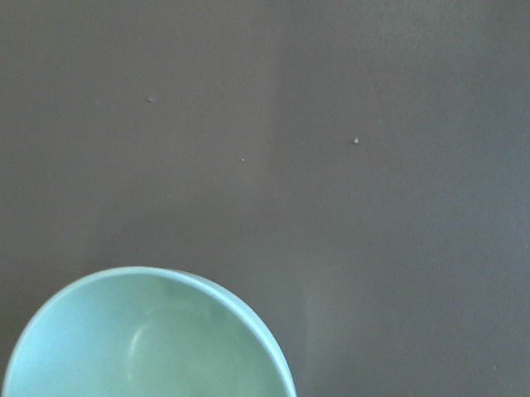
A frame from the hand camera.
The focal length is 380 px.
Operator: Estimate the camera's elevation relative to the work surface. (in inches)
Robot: About 8.0 inches
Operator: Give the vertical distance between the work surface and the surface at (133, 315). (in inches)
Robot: About 0.7 inches
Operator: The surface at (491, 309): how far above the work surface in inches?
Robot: About 0.0 inches
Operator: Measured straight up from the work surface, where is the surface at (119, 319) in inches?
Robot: About 0.9 inches
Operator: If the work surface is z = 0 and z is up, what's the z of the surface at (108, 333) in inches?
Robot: About 0.9 inches
